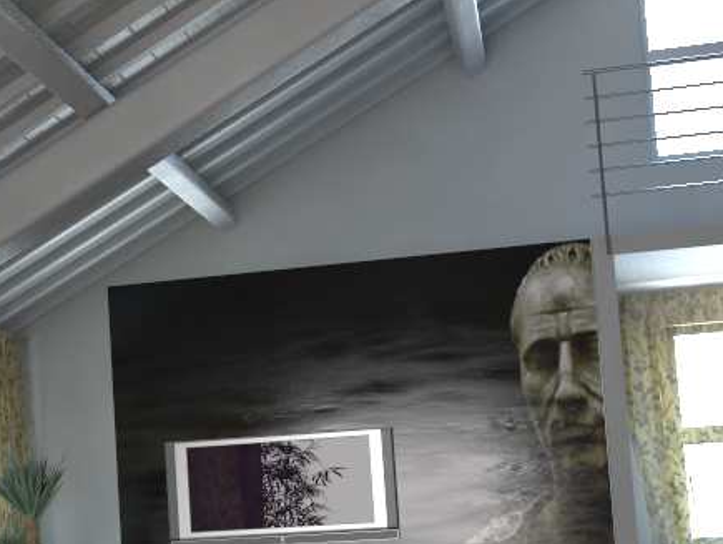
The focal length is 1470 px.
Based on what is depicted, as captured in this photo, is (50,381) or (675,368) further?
(675,368)

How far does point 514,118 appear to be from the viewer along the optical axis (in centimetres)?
1041

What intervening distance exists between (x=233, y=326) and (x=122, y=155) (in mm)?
1751

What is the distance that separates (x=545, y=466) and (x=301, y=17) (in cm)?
289

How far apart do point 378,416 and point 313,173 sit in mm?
2555

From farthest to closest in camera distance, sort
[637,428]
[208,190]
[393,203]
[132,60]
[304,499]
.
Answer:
[637,428]
[393,203]
[208,190]
[304,499]
[132,60]

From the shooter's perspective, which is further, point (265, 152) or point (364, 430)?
point (265, 152)

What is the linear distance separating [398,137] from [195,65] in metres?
3.37

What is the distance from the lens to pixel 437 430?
27.8 feet

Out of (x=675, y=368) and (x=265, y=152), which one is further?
(x=675, y=368)

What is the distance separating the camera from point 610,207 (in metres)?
10.2

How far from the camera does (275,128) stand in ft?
32.7

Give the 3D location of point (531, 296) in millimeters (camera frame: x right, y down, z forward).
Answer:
(945, 148, 8533)

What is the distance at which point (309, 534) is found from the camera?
8.44 meters

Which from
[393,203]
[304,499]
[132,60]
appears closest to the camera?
[132,60]

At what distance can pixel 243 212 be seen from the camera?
1055 cm

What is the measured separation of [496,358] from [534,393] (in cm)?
29

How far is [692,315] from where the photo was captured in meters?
14.4

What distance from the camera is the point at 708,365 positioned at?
49.8 feet

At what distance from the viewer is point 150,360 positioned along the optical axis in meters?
8.75

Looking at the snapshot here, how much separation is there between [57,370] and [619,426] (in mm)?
4236

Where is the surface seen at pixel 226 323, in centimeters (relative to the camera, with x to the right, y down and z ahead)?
(-80, 30, 873)

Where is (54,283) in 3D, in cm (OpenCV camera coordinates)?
(-213, 7, 1011)
